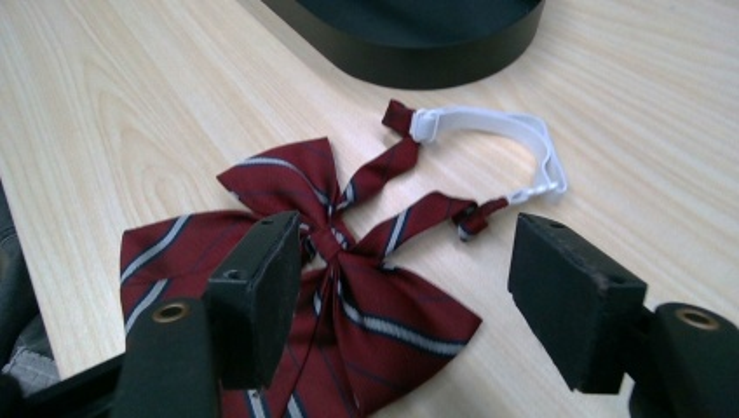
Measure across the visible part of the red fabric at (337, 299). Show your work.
Actual span ≈ 12.2 cm
Endpoints: (252, 159), (396, 396)
Apparent span = √((396 − 252)² + (396 − 159)²) = 277 px
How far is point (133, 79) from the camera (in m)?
0.249
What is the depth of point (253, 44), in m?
0.258
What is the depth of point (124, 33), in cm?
27.8
